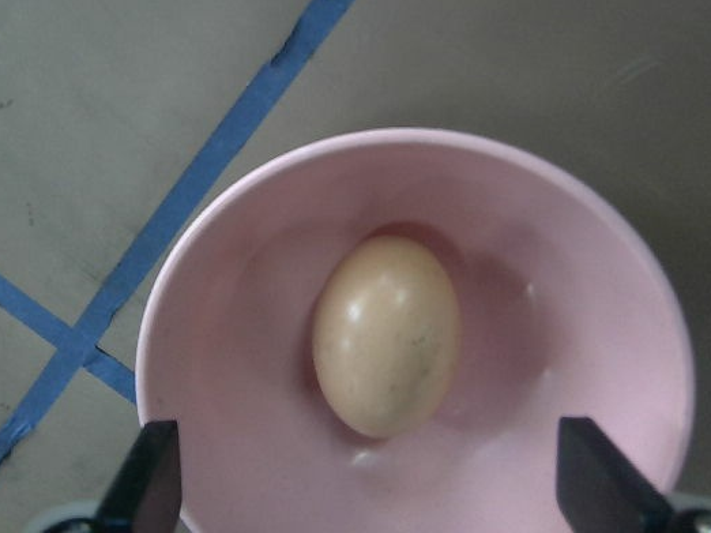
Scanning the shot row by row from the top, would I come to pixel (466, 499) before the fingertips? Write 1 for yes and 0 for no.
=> 0
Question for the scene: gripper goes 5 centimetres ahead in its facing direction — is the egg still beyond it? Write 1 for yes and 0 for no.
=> 0
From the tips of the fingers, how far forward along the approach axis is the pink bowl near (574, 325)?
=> 1.8 centimetres
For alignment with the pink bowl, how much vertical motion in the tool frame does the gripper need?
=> Up 2.3 centimetres
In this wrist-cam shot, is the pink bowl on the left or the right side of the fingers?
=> Right
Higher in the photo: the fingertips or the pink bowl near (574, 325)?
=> The pink bowl near (574, 325)
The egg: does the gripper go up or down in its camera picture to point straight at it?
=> Up
